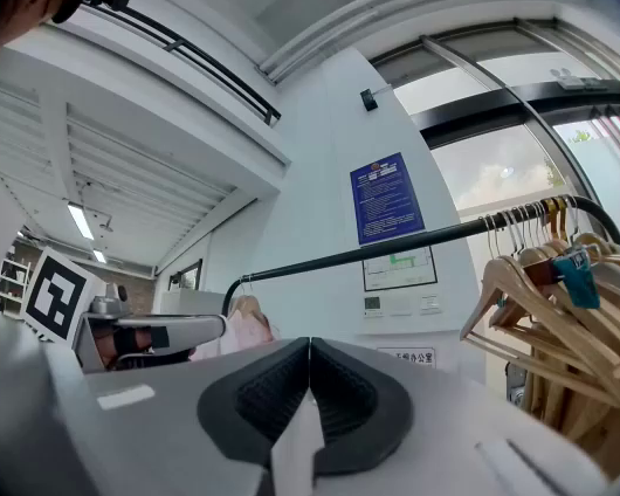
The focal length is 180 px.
### Where along the depth axis is the spot at pixel (343, 108), counting from the camera (m)? Answer in JSON.
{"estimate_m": 1.20}

### how far is the spot at pixel (264, 94) from the spot at pixel (254, 94) in real life
Report lengths in m. Answer in JSON.
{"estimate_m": 0.55}

### From the camera's point of view, is the spot at pixel (209, 220) more than 0.9 m away? Answer in JSON.
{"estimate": true}

